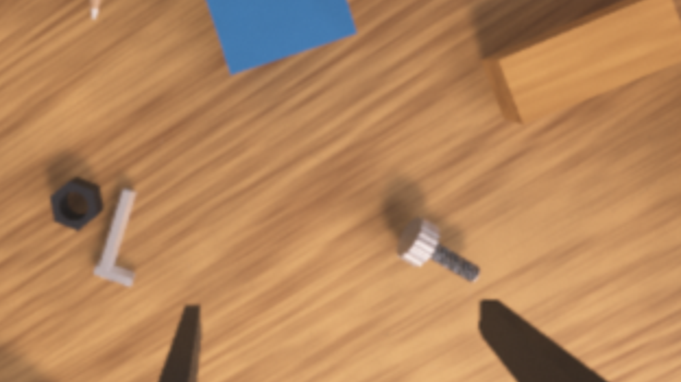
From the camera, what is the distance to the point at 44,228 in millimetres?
242

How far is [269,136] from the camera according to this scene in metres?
0.24

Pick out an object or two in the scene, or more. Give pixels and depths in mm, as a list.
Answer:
- hex key (116,239): 241 mm
- nut (64,210): 235 mm
- bolt (424,245): 243 mm
- block (588,57): 232 mm

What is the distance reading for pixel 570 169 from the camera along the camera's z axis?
0.26 meters

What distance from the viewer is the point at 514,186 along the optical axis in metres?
0.26
